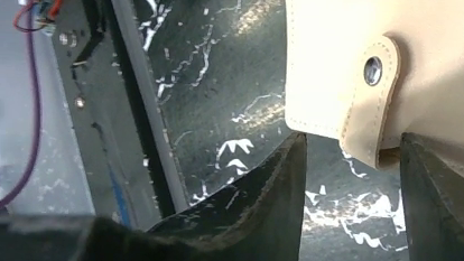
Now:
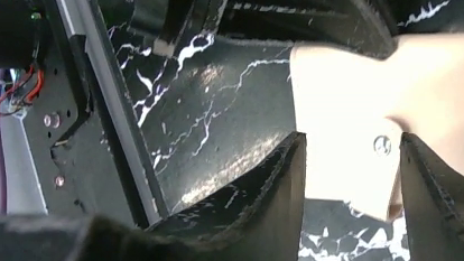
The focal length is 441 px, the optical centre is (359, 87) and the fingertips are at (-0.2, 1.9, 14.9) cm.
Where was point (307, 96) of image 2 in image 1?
[302, 14]
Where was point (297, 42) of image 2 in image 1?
out of view
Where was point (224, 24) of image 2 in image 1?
out of view
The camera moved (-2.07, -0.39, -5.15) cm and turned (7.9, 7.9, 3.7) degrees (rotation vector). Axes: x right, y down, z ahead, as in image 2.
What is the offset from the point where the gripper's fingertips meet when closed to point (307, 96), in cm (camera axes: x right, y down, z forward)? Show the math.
Match in image 1: (302, 14)
Lens distortion: small
Corrected for the turn = (302, 14) rotated by (-7.9, -7.9, -3.7) degrees = (237, 80)
Disparity in x = 237 - 307 = -70 px
Pixels from centre = 237 - 359 = -122 px
Depth = (focal length * move right - pixels from centre * move ahead) / disparity = (441 * (-2.07) - (-122) * (-5.15)) / (-70) = (-912.87 - 628.3) / (-70) = -1541.17 / (-70) = 22.0 cm
Right of the camera = (x - centre x) * depth / focal length = (307 - 359) * 22.0 / 441 = -2.6 cm
Down from the camera = (y - centre y) * depth / focal length = (96 - 87) * 22.0 / 441 = 0.4 cm
Offset = (right, down, depth) - fingertips = (-2.6, 0.4, 22.0) - (-0.2, 1.9, 14.9) = (-2.4, -1.5, 7.1) cm
Between the fingers? no
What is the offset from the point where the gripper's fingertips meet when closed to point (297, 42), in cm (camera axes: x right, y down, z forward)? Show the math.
Match in image 1: out of view, so can't triangulate
Estimated depth ≈ 18.8 cm
Right of the camera = (x - centre x) * depth / focal length = (297 - 359) * 18.8 / 441 = -2.6 cm
Down from the camera = (y - centre y) * depth / focal length = (42 - 87) * 18.8 / 441 = -1.9 cm
Offset = (right, down, depth) - fingertips = (-2.6, -1.9, 18.8) - (-0.2, 1.9, 14.9) = (-2.4, -3.8, 3.9) cm
Between the fingers? no
